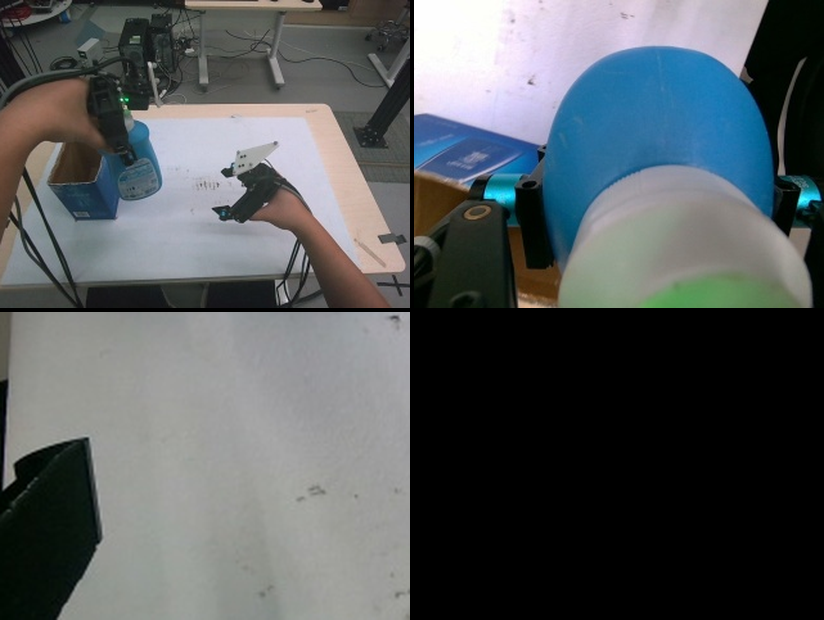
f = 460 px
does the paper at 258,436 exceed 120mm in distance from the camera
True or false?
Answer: True.
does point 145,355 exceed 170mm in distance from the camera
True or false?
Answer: True.
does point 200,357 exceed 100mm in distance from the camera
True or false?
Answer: True.
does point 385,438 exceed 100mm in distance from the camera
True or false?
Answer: True.
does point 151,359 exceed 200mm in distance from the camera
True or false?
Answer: True.
